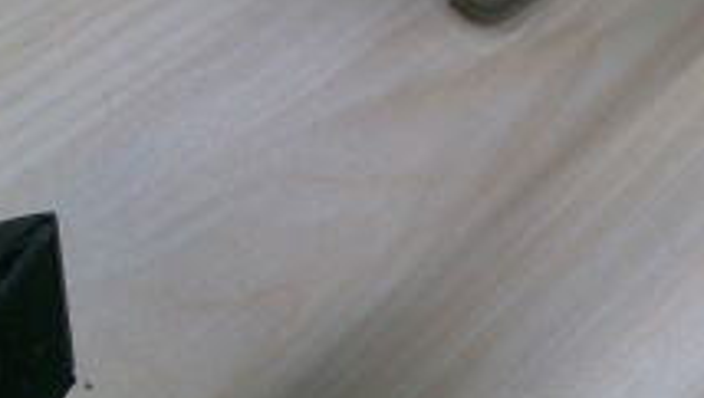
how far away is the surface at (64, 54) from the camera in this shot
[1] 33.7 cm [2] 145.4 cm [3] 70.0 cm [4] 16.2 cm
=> 4
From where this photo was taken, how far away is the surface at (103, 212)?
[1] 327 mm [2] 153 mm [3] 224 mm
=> 2
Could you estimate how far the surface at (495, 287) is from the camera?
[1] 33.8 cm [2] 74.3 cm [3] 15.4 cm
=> 3
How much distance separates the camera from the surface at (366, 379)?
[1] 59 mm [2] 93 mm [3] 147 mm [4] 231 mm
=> 3
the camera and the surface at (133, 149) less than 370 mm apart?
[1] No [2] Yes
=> 2
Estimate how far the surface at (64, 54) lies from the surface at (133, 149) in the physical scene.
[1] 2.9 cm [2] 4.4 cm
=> 1
